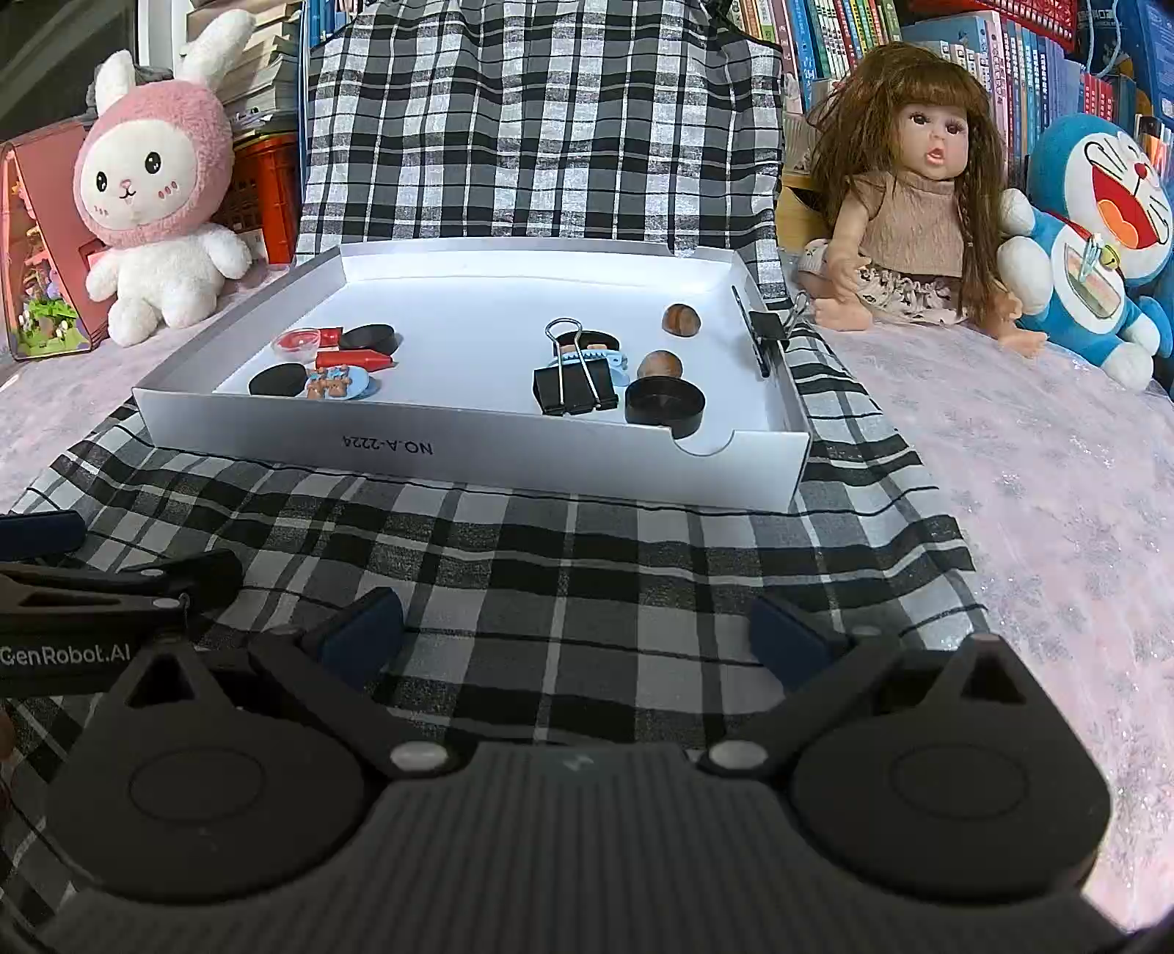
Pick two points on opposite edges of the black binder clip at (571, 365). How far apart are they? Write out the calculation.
Actual size ≈ 3.2 cm
Edge pixels: (535, 371), (606, 360)
Apparent size = sqrt((606 - 535)^2 + (371 - 360)^2) = 72 px
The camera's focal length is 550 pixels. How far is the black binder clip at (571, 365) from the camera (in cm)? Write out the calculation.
Distance = focal length * actual size / apparent size = 550 * 3.2 / 72 = 24.4 cm
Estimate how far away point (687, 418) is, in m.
0.222
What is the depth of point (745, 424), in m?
0.225
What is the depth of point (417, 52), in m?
0.346
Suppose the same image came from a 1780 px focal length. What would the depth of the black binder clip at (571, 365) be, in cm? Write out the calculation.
Distance = focal length * actual size / apparent size = 1780 * 3.2 / 72 = 79.1 cm
